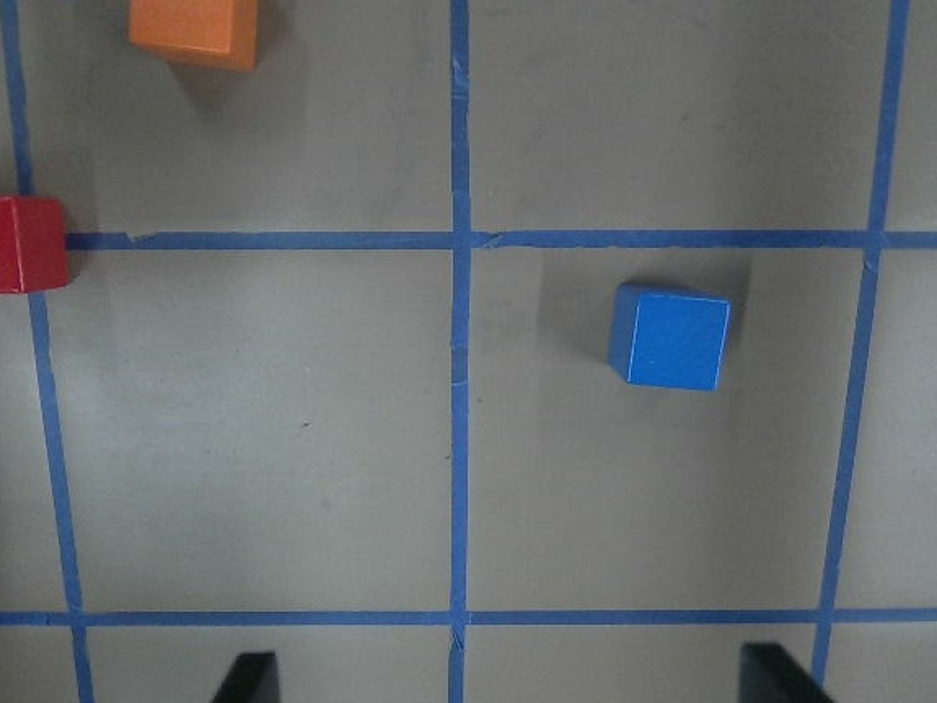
To come in line with the gripper, the blue block seen at (667, 330) has to travel across the image to the left.
The vertical direction in the image that takes the gripper away from the blue block seen at (667, 330) is down.
